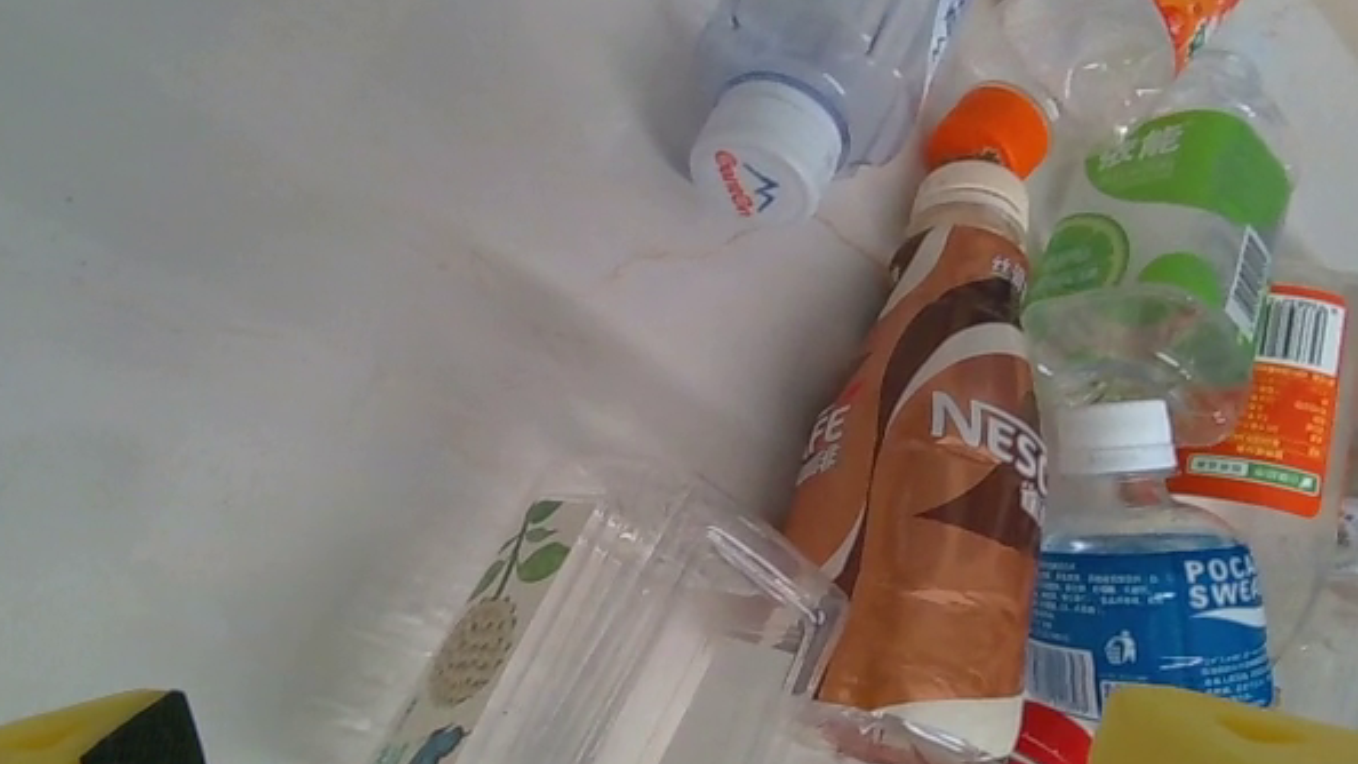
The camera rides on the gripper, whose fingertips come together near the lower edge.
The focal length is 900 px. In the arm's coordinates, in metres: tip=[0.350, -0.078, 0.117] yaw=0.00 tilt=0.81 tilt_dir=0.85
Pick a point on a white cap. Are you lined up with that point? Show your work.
White cap: at (771, 147)
Going straight down, the gripper lands at: (353, 635)
Gap right in the picture ≈ 0.074 m
Gap up in the picture ≈ 0.100 m
Picture right, in the arm's axes = (cos(yaw), sin(yaw)) = (cos(0.00), sin(0.00)) = (1.000, 0.000)
Picture up, in the arm's axes = (-sin(yaw), cos(yaw)) = (0.000, 1.000)
Move = gap right × picture right + gap up × picture up = 0.074 × (1.000, 0.000) + 0.100 × (0.000, 1.000) = (0.074, 0.100) m
Goal = tip + move = (0.350, -0.078) + (0.074, 0.100) = (0.424, 0.022) m
Distance to move = √(0.074² + 0.100²) = 0.124 m
Lined up (within 0.02 m)? 0.124 ≥ 0.02, so no
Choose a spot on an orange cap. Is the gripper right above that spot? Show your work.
Orange cap: at (995, 124)
Going straight down, the gripper lands at: (353, 635)
Gap right in the picture ≈ 0.171 m
Gap up in the picture ≈ 0.132 m
Picture right, in the arm's axes = (cos(yaw), sin(yaw)) = (cos(0.00), sin(0.00)) = (1.000, 0.000)
Picture up, in the arm's axes = (-sin(yaw), cos(yaw)) = (0.000, 1.000)
Move = gap right × picture right + gap up × picture up = 0.171 × (1.000, 0.000) + 0.132 × (0.000, 1.000) = (0.171, 0.132) m
Goal = tip + move = (0.350, -0.078) + (0.171, 0.132) = (0.521, 0.054) m
Distance to move = √(0.171² + 0.132²) = 0.216 m
Lined up (within 0.02 m)? 0.216 ≥ 0.02, so no
